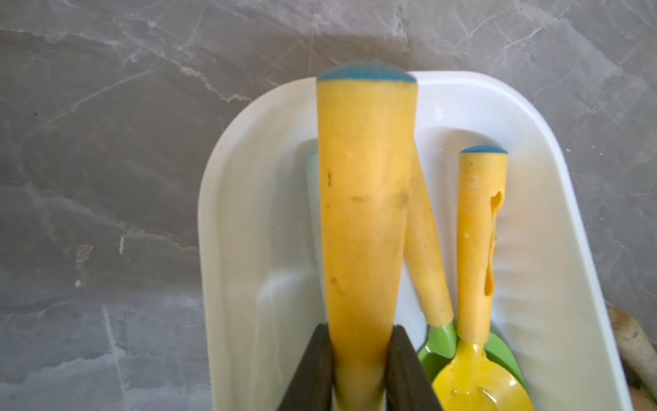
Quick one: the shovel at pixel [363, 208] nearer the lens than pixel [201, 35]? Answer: Yes.
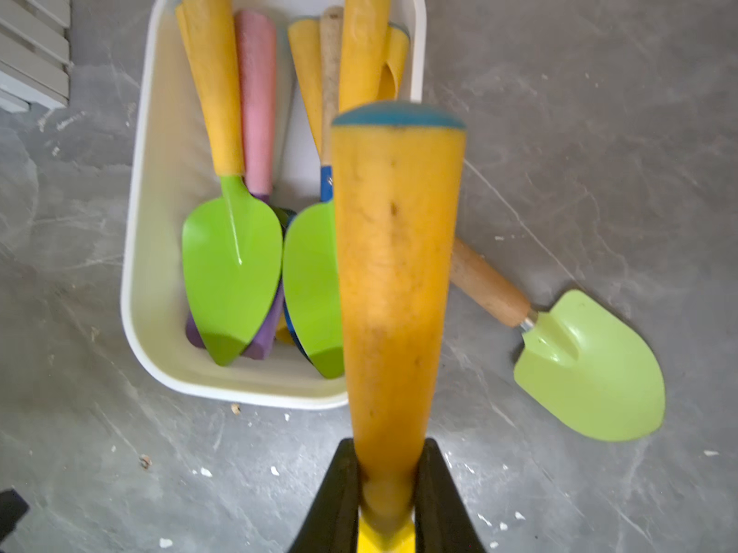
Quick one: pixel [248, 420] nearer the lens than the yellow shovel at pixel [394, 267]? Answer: No.
